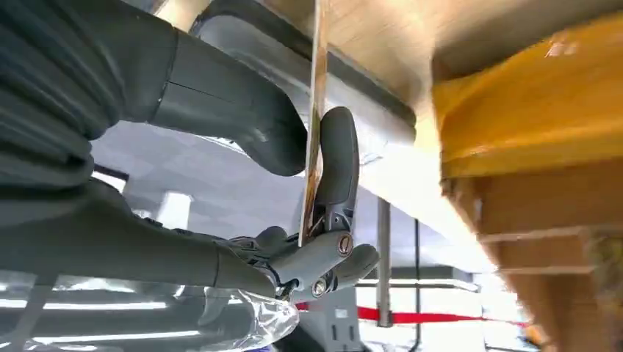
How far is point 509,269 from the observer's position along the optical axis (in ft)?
0.463

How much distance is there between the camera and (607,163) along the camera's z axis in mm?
112

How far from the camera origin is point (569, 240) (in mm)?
126

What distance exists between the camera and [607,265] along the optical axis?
0.099 meters

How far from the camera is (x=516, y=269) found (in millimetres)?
139

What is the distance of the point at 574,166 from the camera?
0.390 ft

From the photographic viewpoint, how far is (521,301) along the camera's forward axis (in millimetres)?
158
